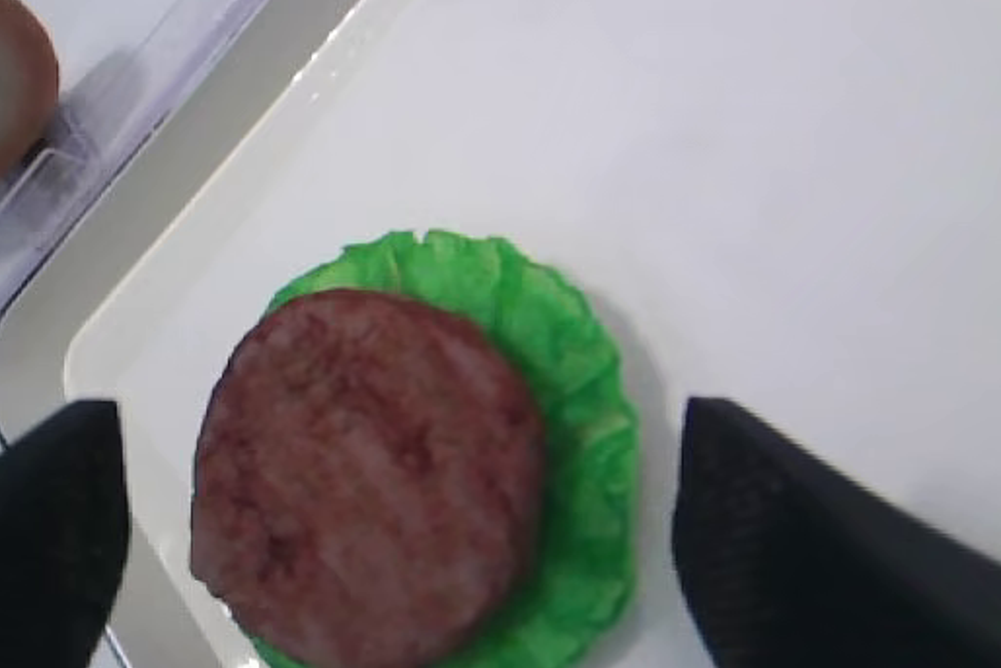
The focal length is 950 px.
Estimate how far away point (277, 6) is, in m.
0.28
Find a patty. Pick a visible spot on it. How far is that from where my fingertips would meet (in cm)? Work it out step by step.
Where the fingertips would meet: at (399, 458), depth ~ 12.2 cm
Patty: at (369, 468), depth ~ 21.1 cm
Ahead = object depth - fingertip depth = 21.1 - 12.2 = 8.9 cm
Right of the fingertips ~ -0.7 cm
Down from the fingertips ~ 2.0 cm
Distance = sqrt(ahead**2 + right**2 + down**2) = sqrt(8.9**2 + (-0.7)**2 + 2.0**2) = 9.1 cm
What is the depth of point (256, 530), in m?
0.22
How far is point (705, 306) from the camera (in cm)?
23.3
